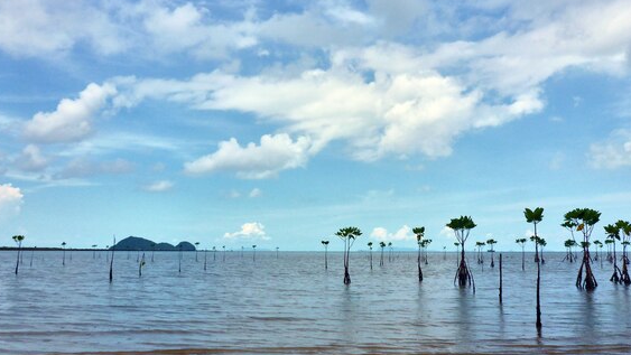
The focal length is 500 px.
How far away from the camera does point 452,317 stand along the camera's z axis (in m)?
45.0

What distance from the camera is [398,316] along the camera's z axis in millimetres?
45624

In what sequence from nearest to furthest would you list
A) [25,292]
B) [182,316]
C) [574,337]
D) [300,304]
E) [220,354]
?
[220,354] < [574,337] < [182,316] < [300,304] < [25,292]

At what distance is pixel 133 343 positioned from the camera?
3247 cm

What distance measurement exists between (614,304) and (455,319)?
23.5 metres

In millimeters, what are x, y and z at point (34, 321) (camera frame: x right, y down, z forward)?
(-22891, 11796, 41090)

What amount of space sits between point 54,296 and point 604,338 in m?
59.3

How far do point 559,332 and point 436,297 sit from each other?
26.8 meters

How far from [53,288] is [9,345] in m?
47.2

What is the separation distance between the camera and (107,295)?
212 feet

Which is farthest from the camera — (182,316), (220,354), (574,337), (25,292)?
(25,292)

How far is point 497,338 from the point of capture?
34.4 metres

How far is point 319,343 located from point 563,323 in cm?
2199

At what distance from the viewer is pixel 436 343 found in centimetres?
3300

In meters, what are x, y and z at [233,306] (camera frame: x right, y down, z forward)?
(-8.70, 13.76, 53.34)

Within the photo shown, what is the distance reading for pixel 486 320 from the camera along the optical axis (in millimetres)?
42706

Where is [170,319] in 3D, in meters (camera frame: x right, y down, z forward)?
(-12.48, 12.33, 43.39)

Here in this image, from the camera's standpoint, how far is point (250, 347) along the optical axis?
31.4 m

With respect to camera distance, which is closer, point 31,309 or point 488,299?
point 31,309

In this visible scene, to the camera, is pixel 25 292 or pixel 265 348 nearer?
pixel 265 348

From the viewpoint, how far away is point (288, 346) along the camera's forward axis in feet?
104

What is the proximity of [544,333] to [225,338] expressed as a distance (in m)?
23.0

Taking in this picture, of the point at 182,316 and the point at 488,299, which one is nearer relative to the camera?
the point at 182,316
